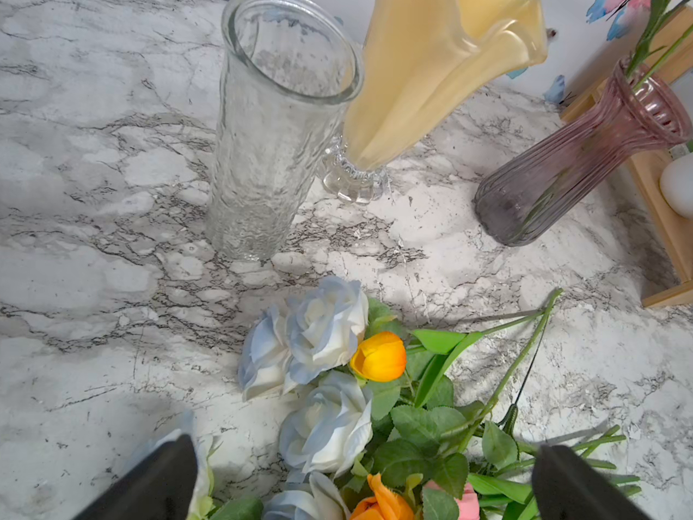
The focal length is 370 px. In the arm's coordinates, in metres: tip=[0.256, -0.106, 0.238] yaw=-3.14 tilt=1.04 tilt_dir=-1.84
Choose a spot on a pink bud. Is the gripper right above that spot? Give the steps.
Pink bud: at (468, 503)
Spot straight below the gripper: (238, 469)
Error right in the picture ≈ 0.141 m
Error up in the picture ≈ -0.018 m
Picture right, in the arm's axes = (cos(yaw), sin(yaw)) = (cos(-3.14), sin(-3.14)) = (-1.000, -0.002)
Picture up, in the arm's axes = (-sin(yaw), cos(yaw)) = (0.002, -1.000)
Move = error right × picture right + error up × picture up = 0.141 × (-1.000, -0.002) + (-0.018) × (0.002, -1.000) = (-0.141, 0.018) m
New position = tip + move = (0.256, -0.106) + (-0.141, 0.018) = (0.115, -0.088) m
Distance to move = √((-0.141)² + 0.018²) = 0.142 m
Lined up (within 0.02 m)? 0.142 ≥ 0.02, so no
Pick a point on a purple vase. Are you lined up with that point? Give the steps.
Purple vase: at (636, 120)
Spot straight below the gripper: (238, 469)
Error right in the picture ≈ 0.274 m
Error up in the picture ≈ 0.257 m
Picture right, in the arm's axes = (cos(yaw), sin(yaw)) = (cos(-3.14), sin(-3.14)) = (-1.000, -0.002)
Picture up, in the arm's axes = (-sin(yaw), cos(yaw)) = (0.002, -1.000)
Move = error right × picture right + error up × picture up = 0.274 × (-1.000, -0.002) + 0.257 × (0.002, -1.000) = (-0.273, -0.258) m
New position = tip + move = (0.256, -0.106) + (-0.273, -0.258) = (-0.017, -0.364) m
Distance to move = √((-0.273)² + (-0.258)²) = 0.376 m
Lined up (within 0.02 m)? 0.376 ≥ 0.02, so no
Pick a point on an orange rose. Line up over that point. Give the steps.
Orange rose: at (381, 517)
Spot straight below the gripper: (238, 469)
Error right in the picture ≈ 0.071 m
Error up in the picture ≈ -0.023 m
Picture right, in the arm's axes = (cos(yaw), sin(yaw)) = (cos(-3.14), sin(-3.14)) = (-1.000, -0.002)
Picture up, in the arm's axes = (-sin(yaw), cos(yaw)) = (0.002, -1.000)
Move = error right × picture right + error up × picture up = 0.071 × (-1.000, -0.002) + (-0.023) × (0.002, -1.000) = (-0.071, 0.023) m
New position = tip + move = (0.256, -0.106) + (-0.071, 0.023) = (0.185, -0.083) m
Distance to move = √((-0.071)² + 0.023²) = 0.075 m
Lined up already (within 0.02 m)? 0.075 ≥ 0.02, so no
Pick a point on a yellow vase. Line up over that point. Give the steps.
Yellow vase: at (451, 34)
Spot straight below the gripper: (238, 469)
Error right in the picture ≈ 0.059 m
Error up in the picture ≈ 0.216 m
Picture right, in the arm's axes = (cos(yaw), sin(yaw)) = (cos(-3.14), sin(-3.14)) = (-1.000, -0.002)
Picture up, in the arm's axes = (-sin(yaw), cos(yaw)) = (0.002, -1.000)
Move = error right × picture right + error up × picture up = 0.059 × (-1.000, -0.002) + 0.216 × (0.002, -1.000) = (-0.059, -0.216) m
New position = tip + move = (0.256, -0.106) + (-0.059, -0.216) = (0.197, -0.322) m
Distance to move = √((-0.059)² + (-0.216)²) = 0.224 m
Lined up already (within 0.02 m)? 0.224 ≥ 0.02, so no
